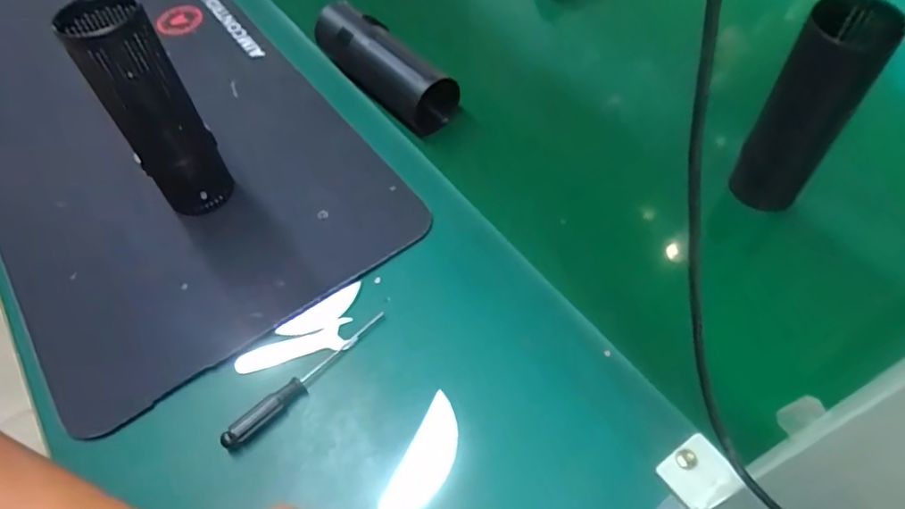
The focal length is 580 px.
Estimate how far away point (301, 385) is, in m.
0.389
